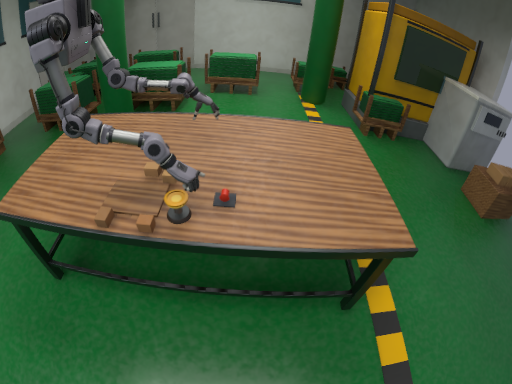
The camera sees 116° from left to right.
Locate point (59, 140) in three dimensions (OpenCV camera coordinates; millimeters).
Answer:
(-1469, -385, 1468)

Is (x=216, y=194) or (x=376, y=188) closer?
(x=216, y=194)

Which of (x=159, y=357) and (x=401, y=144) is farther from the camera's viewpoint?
(x=401, y=144)

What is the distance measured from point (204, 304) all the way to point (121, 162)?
1025 millimetres

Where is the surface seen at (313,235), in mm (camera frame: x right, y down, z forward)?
(241, 182, 1033)

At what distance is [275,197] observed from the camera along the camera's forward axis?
1.19 metres

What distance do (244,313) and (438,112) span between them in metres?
4.21

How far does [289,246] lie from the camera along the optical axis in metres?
0.98

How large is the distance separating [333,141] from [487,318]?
214.4 cm

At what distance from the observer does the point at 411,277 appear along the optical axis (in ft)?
5.75

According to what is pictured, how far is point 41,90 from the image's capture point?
106.43 inches

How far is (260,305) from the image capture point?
5.087 feet

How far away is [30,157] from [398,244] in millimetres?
4213

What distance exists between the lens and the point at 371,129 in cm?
377.6

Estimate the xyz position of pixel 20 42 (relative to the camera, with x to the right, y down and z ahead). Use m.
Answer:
(-4.673, -2.966, 2.803)

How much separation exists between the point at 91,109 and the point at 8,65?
8.053ft

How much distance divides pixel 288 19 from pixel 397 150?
4.15m

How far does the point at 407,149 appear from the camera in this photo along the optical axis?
3.49 meters

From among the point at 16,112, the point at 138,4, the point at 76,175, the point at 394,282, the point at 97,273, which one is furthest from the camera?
the point at 138,4

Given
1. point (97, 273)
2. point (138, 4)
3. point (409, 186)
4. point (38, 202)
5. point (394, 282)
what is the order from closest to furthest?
point (38, 202), point (97, 273), point (394, 282), point (409, 186), point (138, 4)

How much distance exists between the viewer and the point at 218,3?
4.83 meters

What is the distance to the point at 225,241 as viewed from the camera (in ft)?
3.19

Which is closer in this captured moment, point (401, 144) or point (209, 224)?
point (209, 224)
